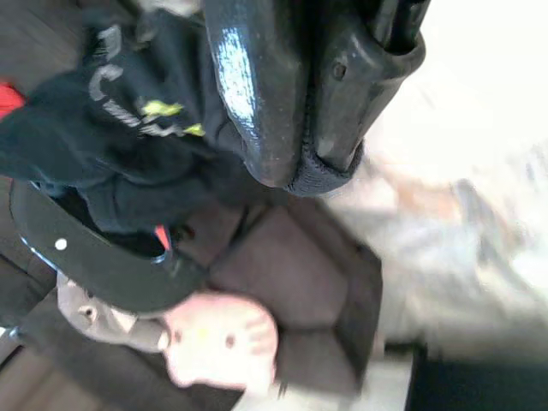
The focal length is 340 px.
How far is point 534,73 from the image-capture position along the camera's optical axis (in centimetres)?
72.4

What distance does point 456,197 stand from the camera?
1.005 meters

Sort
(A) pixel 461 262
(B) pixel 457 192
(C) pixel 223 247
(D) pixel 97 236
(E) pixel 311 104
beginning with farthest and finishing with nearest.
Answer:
(A) pixel 461 262 → (B) pixel 457 192 → (C) pixel 223 247 → (D) pixel 97 236 → (E) pixel 311 104

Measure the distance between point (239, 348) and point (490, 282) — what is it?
34.63 inches

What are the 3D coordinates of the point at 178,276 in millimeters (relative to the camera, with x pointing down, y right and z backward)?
(150, -209, -743)

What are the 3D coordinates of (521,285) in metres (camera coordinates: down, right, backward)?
(0.257, 0.813, -1.123)

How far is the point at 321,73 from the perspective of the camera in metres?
0.061

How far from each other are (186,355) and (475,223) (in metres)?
1.003

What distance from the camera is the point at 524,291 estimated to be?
1.134 m

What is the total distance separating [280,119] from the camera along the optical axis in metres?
0.063

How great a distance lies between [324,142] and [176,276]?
2.382ft

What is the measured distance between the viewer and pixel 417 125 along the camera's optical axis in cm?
91.2

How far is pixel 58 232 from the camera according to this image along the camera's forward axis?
0.660m

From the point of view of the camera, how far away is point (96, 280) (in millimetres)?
695

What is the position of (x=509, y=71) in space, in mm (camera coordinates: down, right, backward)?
(-295, 507, -742)

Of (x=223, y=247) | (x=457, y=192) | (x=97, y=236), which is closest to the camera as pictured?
(x=97, y=236)

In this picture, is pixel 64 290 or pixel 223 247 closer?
pixel 223 247

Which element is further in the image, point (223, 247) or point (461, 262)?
point (461, 262)

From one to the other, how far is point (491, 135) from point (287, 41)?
96.5 centimetres

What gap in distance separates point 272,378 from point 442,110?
3.073 ft

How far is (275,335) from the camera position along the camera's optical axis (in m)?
1.057

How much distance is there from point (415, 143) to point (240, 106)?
98.3 centimetres

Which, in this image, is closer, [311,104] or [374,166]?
[311,104]
